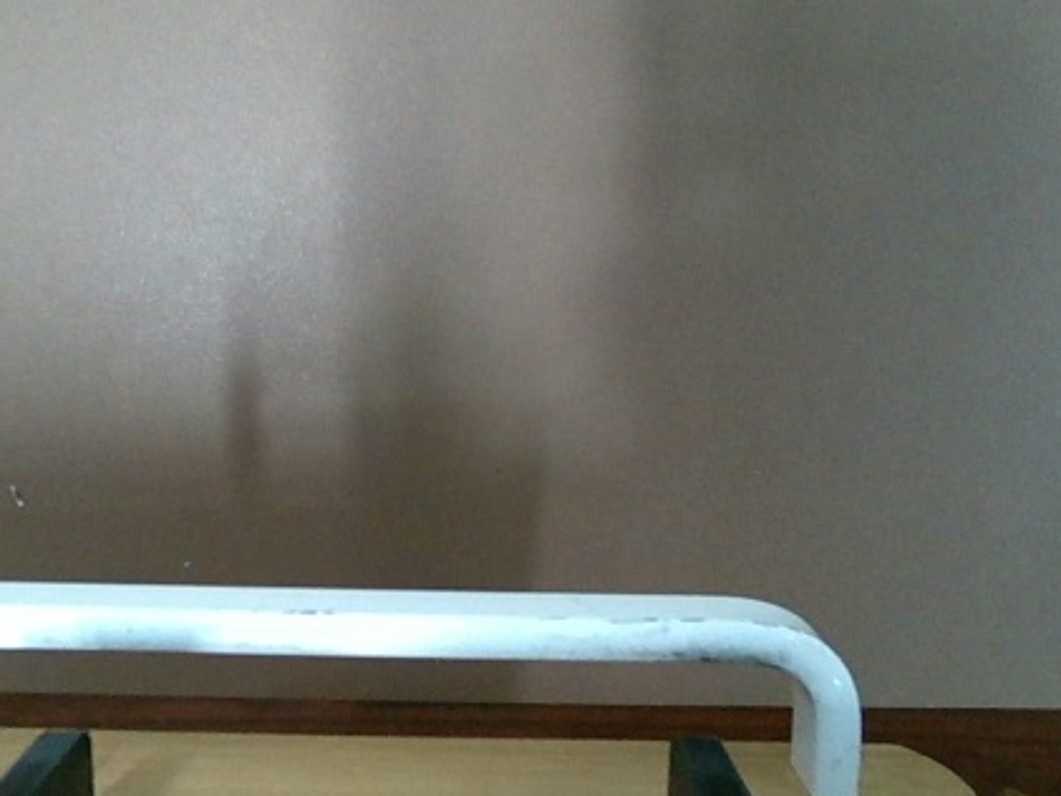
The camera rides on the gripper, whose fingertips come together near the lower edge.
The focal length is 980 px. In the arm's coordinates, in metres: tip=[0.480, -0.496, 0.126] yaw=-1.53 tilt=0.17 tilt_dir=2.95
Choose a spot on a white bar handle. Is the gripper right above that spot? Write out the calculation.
White bar handle: pixel (349, 628)
Going straight down, the gripper lands at: (385, 762)
Error right in the picture ≈ -0.005 m
Error up in the picture ≈ 0.026 m
Picture right, in the arm's axes = (cos(yaw), sin(yaw)) = (cos(-1.53), sin(-1.53)) = (0.041, -0.999)
Picture up, in the arm's axes = (-sin(yaw), cos(yaw)) = (0.999, 0.041)
Move = error right × picture right + error up × picture up = -0.005 × (0.041, -0.999) + 0.026 × (0.999, 0.041) = (0.026, 0.006) m
New position = tip + move = (0.480, -0.496) + (0.026, 0.006) = (0.506, -0.490) m
Distance to move = √(0.026² + 0.006²) = 0.027 m
Lined up (within 0.02 m)? 0.027 ≥ 0.02, so no
